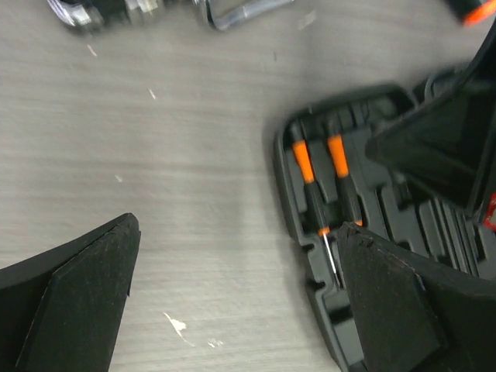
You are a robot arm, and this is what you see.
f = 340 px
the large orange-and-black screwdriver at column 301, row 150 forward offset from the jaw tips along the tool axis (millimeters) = 117
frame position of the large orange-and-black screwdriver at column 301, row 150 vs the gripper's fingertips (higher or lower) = higher
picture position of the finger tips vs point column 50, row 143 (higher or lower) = lower
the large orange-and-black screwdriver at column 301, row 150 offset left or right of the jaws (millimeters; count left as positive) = -49
